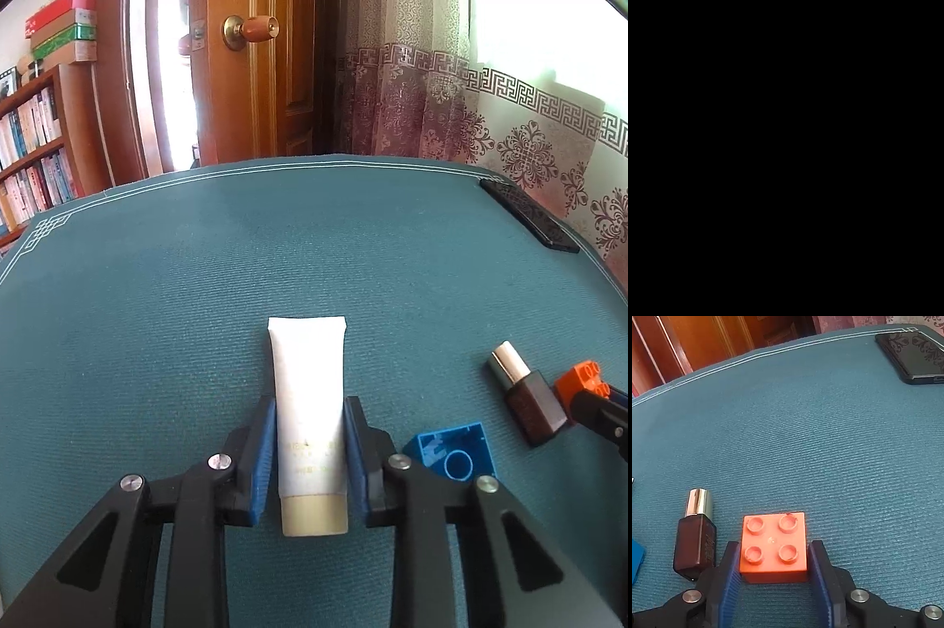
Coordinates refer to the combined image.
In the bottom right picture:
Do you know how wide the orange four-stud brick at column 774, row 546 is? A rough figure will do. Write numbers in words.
Three centimetres
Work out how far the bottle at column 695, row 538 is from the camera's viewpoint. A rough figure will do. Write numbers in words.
Fourteen centimetres
